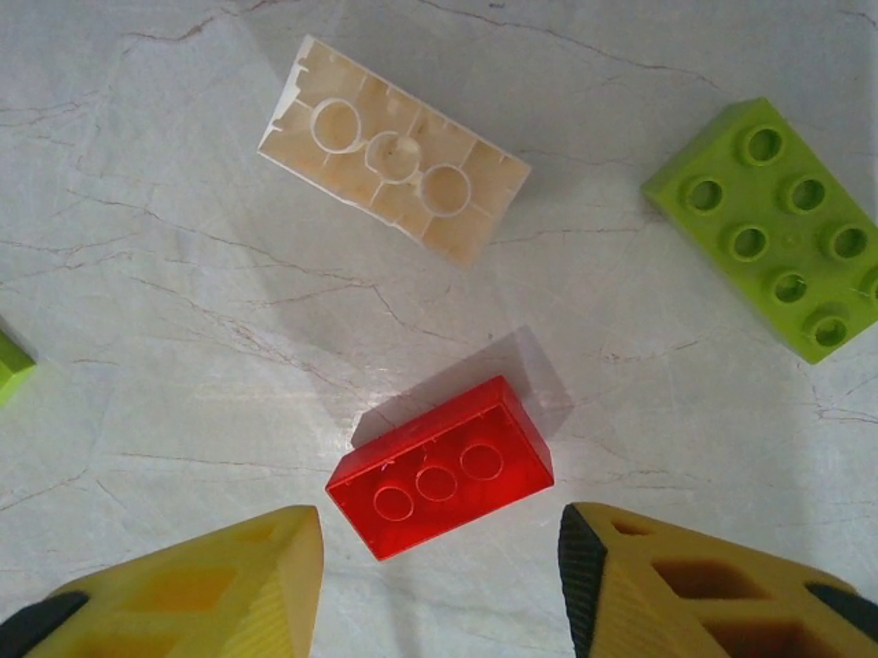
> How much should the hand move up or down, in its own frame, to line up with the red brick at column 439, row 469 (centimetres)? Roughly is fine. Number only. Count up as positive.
-4
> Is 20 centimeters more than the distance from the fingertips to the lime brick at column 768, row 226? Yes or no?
yes
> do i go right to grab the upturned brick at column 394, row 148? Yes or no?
no
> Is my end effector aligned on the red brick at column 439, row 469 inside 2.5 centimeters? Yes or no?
no
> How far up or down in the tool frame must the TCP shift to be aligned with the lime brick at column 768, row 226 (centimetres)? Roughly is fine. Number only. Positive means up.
+4
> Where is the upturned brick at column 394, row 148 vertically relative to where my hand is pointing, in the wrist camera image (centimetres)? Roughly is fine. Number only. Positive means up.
+5
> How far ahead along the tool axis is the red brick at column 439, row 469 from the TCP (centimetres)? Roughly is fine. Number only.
6
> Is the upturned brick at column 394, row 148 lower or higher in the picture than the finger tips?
higher
